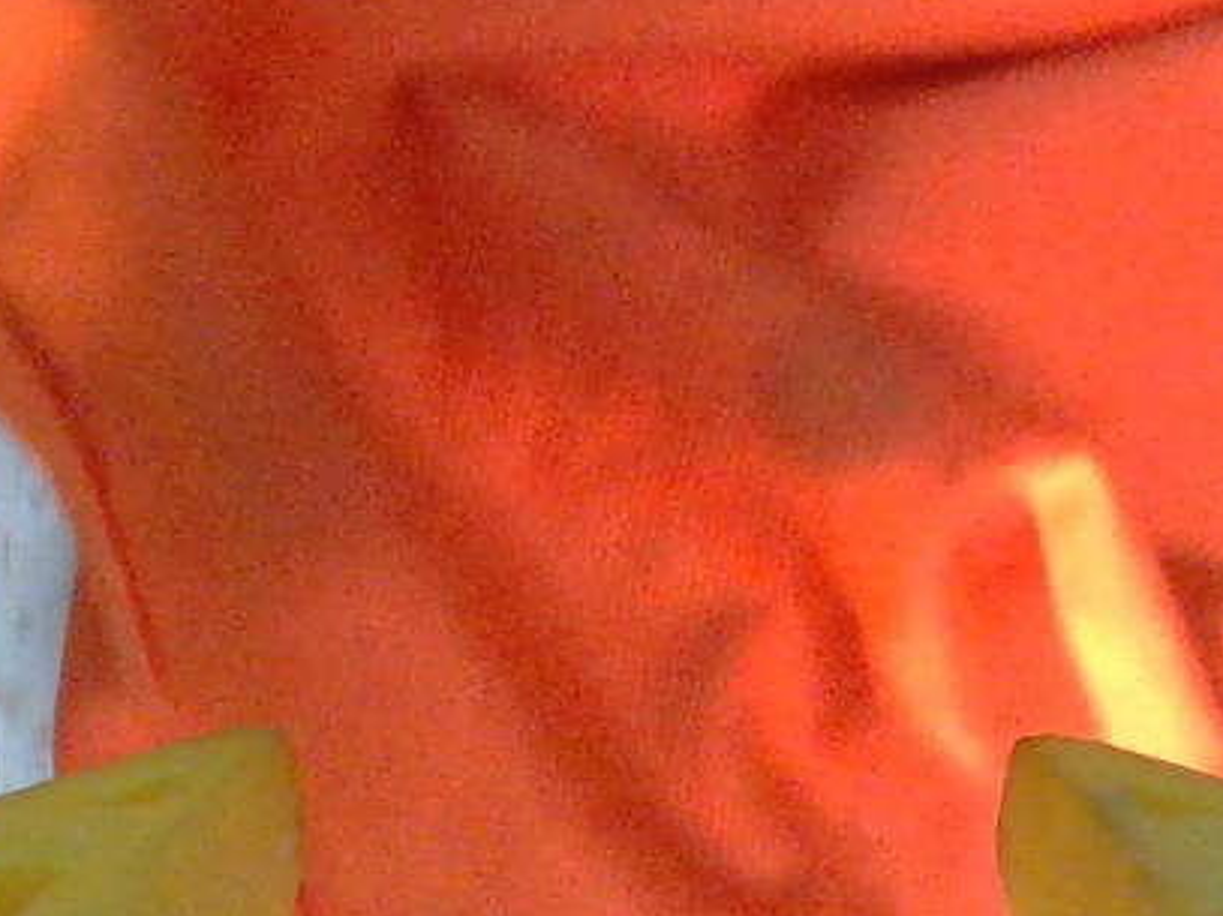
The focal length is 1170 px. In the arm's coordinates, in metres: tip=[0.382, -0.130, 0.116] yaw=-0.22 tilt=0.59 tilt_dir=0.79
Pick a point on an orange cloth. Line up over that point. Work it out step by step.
Orange cloth: pixel (542, 151)
Going straight down, the gripper lands at: (475, 623)
Gap right in the picture: about 0.011 m
Gap up in the picture: about 0.067 m
Picture right, in the arm's axes = (cos(yaw), sin(yaw)) = (cos(-0.22), sin(-0.22)) = (0.976, -0.218)
Picture up, in the arm's axes = (-sin(yaw), cos(yaw)) = (0.218, 0.976)
Move = gap right * picture right + gap up * picture up = 0.011 * (0.976, -0.218) + 0.067 * (0.218, 0.976) = (0.025, 0.063) m
Goal = tip + move = (0.382, -0.130) + (0.025, 0.063) = (0.407, -0.067) m
Length of the move = sqrt(0.025^2 + 0.063^2) = 0.068 m
Lined up to begin with (within 0.02 m)? 0.068 >= 0.02, so no
